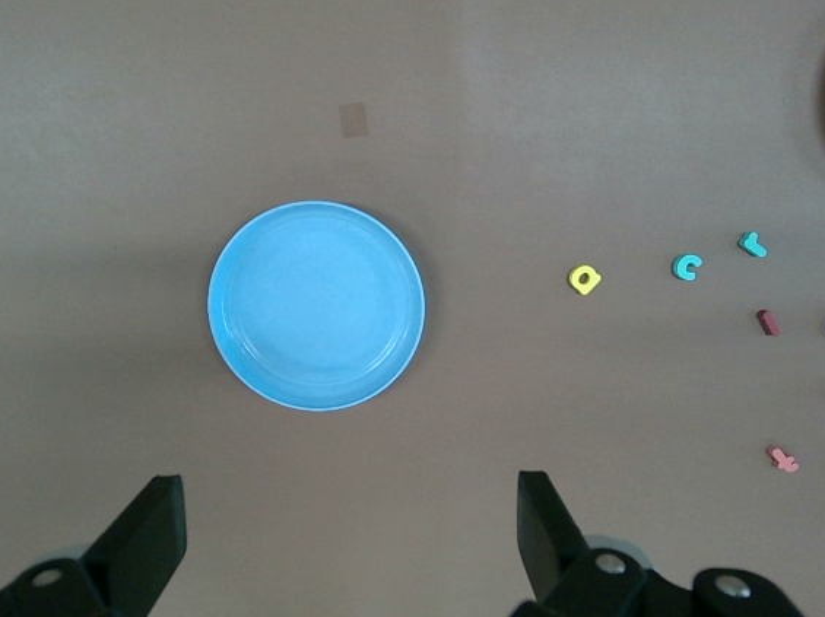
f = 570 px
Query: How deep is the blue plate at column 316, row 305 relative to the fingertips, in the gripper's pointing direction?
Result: Only counting the approach direction, the blue plate at column 316, row 305 is forward of the fingertip plane by 37.2 centimetres.
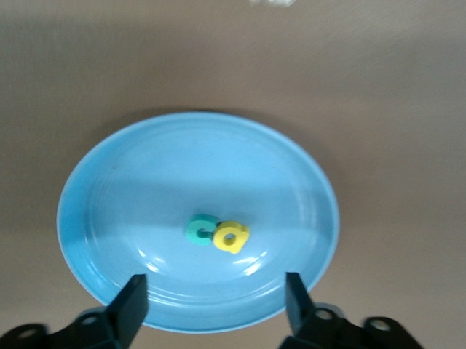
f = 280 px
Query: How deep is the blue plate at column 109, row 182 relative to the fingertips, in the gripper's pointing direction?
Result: Only counting the approach direction, the blue plate at column 109, row 182 is forward of the fingertip plane by 3.3 centimetres.
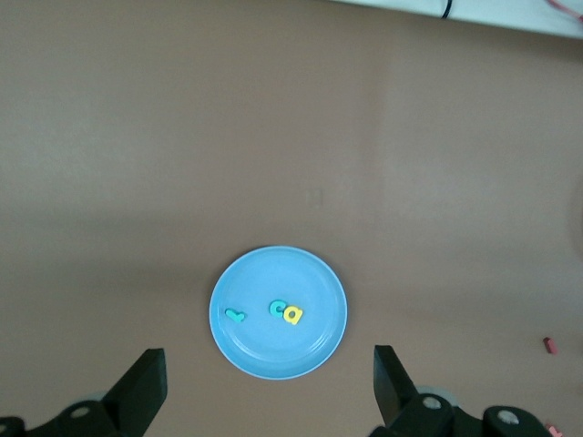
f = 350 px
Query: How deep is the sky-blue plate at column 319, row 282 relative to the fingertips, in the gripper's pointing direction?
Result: Only counting the approach direction, the sky-blue plate at column 319, row 282 is forward of the fingertip plane by 35.5 centimetres.
